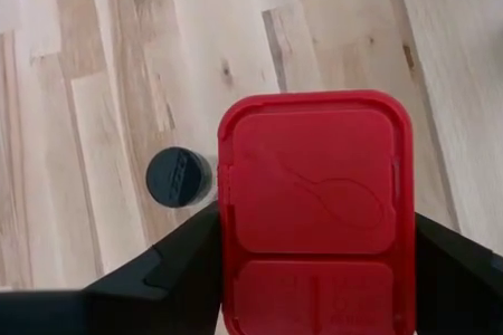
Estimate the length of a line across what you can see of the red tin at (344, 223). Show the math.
Physical size: about 4.6 cm
Edges: (222, 225), (415, 222)
Size in pixels = sqrt((415 - 222)^2 + (225 - 222)^2) = 193 px
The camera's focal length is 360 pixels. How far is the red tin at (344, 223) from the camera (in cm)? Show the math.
Depth = focal length * physical size / size in pixels = 360 * 4.6 / 193 = 8.6 cm
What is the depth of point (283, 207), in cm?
8.6
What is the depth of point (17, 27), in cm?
40.9
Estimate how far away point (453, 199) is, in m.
0.211
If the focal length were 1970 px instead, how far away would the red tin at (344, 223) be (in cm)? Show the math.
Depth = focal length * physical size / size in pixels = 1970 * 4.6 / 193 = 47.0 cm
